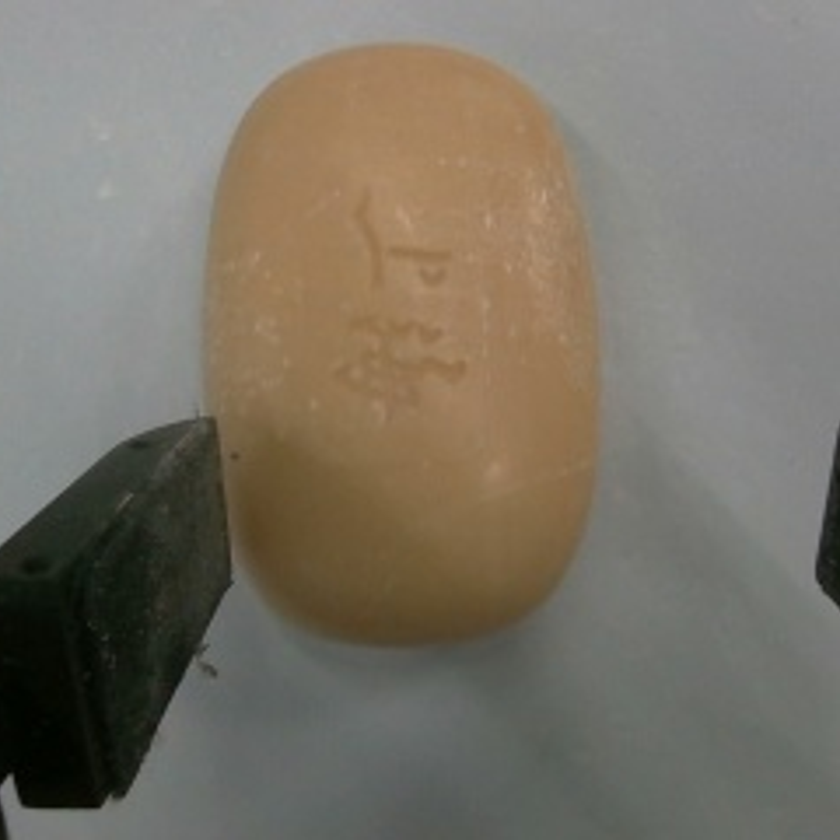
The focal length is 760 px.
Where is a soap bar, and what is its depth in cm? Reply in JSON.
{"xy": [400, 365], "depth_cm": 10.2}
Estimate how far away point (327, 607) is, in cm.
10.5
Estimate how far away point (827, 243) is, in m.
0.13
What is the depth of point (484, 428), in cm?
10.3
